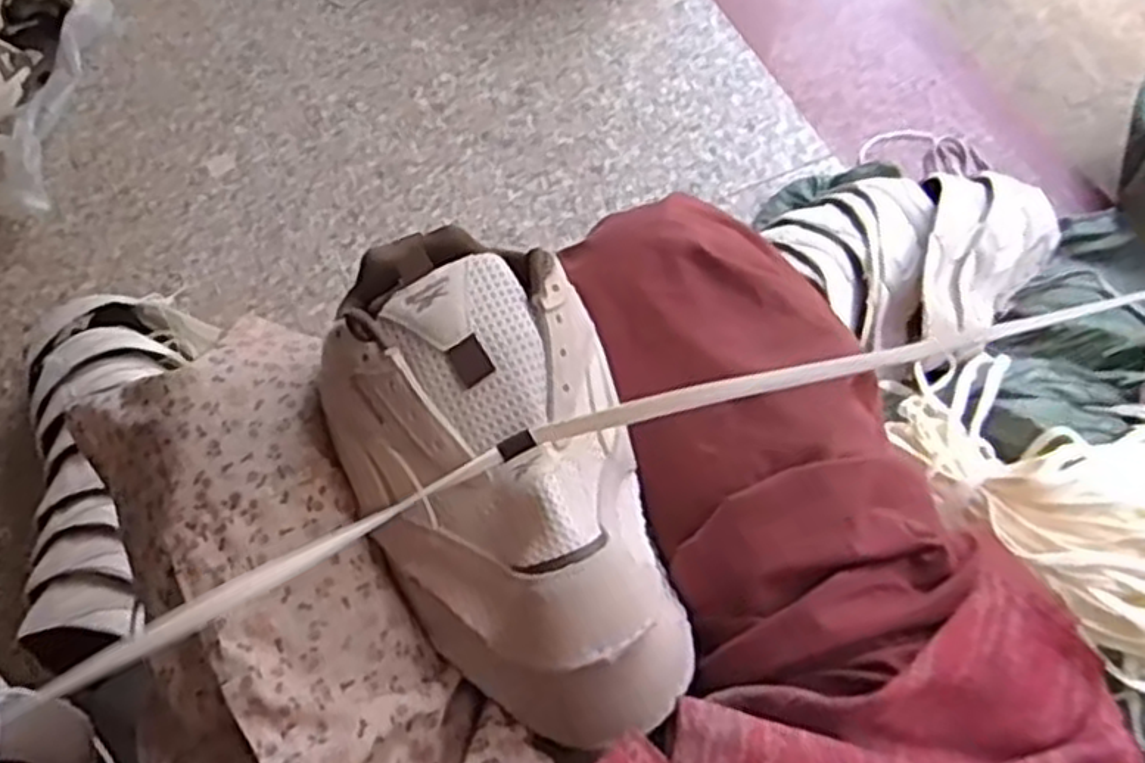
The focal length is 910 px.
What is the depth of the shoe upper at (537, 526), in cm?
40.7
